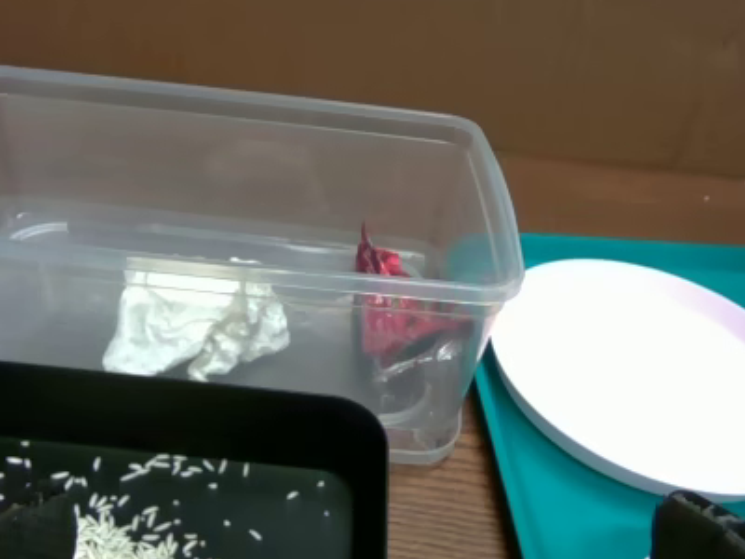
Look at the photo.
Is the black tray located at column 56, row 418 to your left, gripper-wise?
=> yes
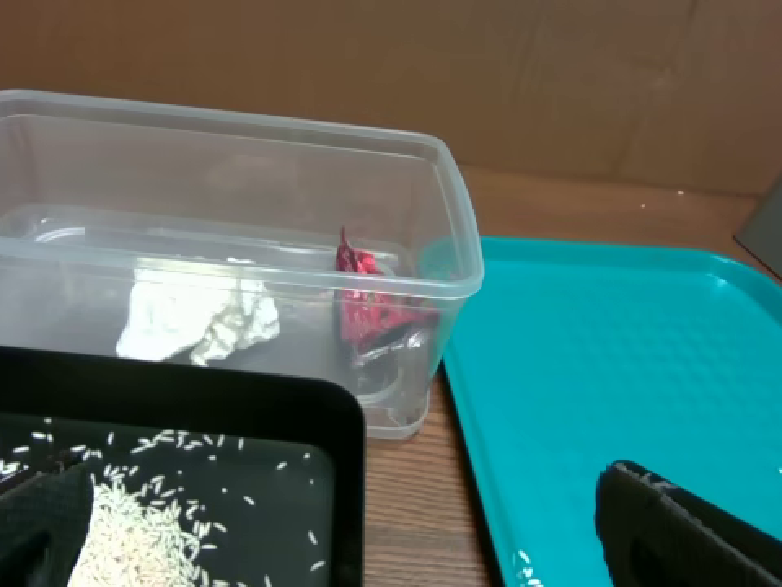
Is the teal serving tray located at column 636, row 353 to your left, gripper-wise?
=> no
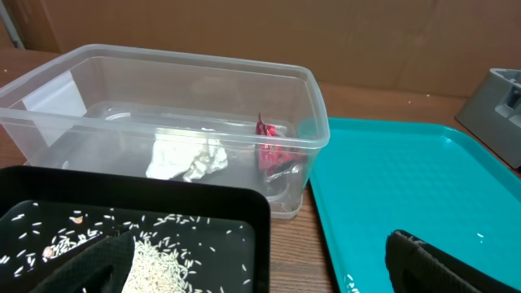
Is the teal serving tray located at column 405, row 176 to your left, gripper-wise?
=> no
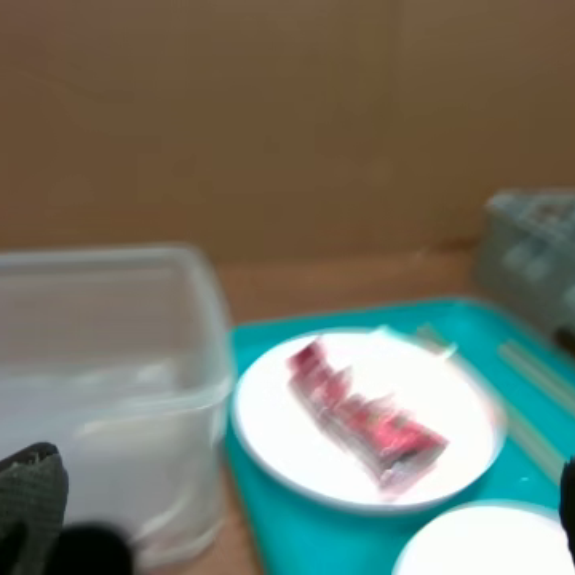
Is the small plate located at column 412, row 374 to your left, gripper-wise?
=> no
